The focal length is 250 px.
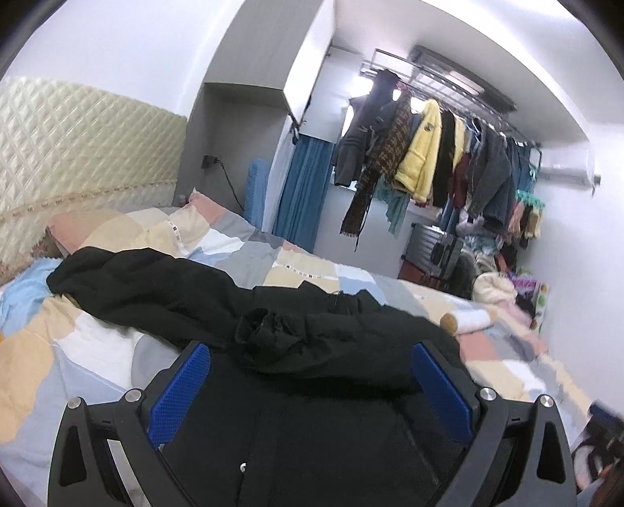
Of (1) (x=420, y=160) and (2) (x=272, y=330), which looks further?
(1) (x=420, y=160)

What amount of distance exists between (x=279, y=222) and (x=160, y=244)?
5.810 ft

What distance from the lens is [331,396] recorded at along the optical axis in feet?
0.98

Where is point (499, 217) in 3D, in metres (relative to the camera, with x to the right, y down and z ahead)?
(1.380, -0.295, 1.422)

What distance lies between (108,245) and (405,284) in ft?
3.69

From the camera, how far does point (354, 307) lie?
60.0 centimetres

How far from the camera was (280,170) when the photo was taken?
177.1 cm

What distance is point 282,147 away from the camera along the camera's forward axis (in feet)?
5.16

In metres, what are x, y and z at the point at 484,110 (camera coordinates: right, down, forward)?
(1.391, -1.201, 1.374)

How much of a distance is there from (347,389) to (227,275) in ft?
0.93

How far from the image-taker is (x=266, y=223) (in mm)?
2001

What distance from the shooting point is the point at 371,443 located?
0.22m

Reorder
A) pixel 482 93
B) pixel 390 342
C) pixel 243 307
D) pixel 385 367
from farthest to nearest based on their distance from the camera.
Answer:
pixel 482 93, pixel 243 307, pixel 390 342, pixel 385 367

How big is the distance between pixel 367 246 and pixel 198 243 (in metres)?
2.00

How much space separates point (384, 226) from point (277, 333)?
92.07 inches

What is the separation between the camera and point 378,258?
2575mm

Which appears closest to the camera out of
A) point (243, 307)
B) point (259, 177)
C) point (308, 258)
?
point (243, 307)

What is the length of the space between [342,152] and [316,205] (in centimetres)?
68.3

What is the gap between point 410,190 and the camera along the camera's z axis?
1.45 m

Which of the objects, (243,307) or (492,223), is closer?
(243,307)

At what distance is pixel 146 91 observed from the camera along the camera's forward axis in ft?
2.36

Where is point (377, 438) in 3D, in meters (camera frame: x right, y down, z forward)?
(0.082, 0.226, 0.231)

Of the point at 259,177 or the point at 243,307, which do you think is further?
the point at 259,177
